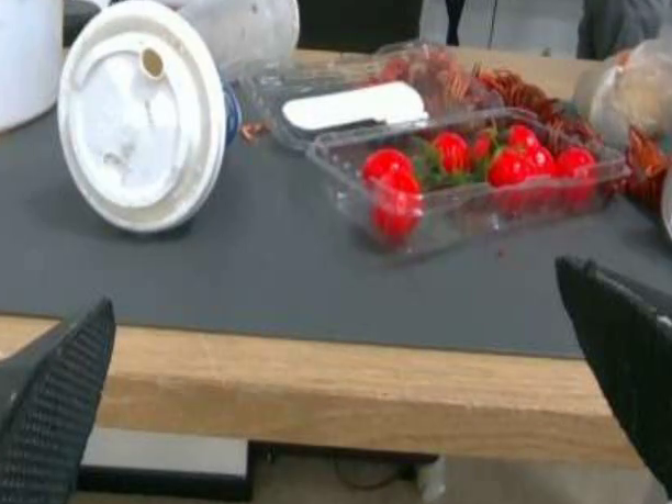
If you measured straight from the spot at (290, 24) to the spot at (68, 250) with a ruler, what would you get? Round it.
34 centimetres

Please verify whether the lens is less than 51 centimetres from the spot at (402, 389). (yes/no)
yes

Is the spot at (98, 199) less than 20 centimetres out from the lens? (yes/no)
no

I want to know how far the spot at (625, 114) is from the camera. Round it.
52 centimetres

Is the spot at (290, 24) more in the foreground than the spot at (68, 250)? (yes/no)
no

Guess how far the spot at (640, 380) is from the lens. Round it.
10 centimetres

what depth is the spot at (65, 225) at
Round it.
28 centimetres

